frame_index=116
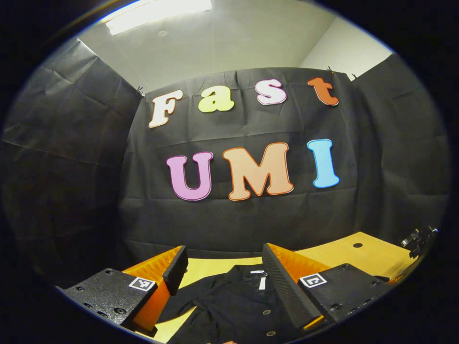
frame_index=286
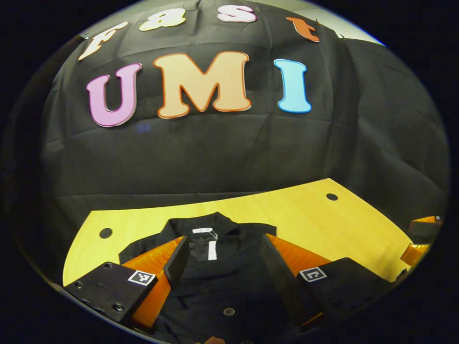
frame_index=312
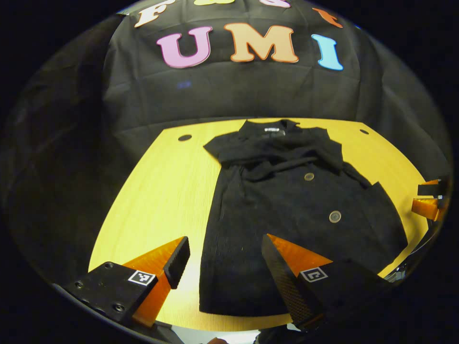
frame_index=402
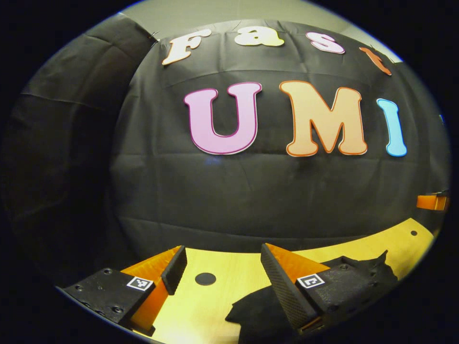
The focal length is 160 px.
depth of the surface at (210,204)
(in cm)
54.3 cm
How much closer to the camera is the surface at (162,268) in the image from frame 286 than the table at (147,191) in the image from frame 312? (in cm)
22.2 cm
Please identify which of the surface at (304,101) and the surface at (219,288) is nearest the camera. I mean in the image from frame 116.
the surface at (219,288)
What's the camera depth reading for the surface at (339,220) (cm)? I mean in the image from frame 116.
63.8 cm
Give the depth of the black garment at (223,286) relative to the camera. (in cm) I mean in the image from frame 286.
20.9 cm
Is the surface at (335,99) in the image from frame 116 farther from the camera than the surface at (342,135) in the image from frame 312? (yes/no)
yes
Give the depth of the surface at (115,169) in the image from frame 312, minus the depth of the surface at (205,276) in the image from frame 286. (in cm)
45.9 cm
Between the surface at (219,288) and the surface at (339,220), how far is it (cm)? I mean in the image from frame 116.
71.6 cm
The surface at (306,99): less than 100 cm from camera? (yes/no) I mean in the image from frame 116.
yes
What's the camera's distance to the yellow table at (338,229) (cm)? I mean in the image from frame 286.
32.1 cm
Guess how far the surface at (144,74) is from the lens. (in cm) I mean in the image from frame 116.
169.3 cm
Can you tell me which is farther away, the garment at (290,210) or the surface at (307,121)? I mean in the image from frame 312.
the surface at (307,121)
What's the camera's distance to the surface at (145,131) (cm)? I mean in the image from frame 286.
48.6 cm
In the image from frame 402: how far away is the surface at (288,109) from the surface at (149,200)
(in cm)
67.5 cm
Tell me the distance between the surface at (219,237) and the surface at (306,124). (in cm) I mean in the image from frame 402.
56.0 cm
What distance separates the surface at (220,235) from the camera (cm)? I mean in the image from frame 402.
53.9 cm
